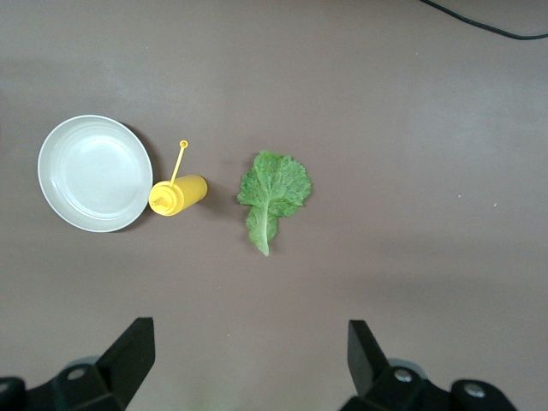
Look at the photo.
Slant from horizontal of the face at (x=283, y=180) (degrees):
14
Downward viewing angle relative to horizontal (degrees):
80
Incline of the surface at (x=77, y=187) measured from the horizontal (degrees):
2
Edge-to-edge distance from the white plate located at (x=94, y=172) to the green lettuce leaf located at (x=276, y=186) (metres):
0.150
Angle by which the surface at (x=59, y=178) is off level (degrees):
25
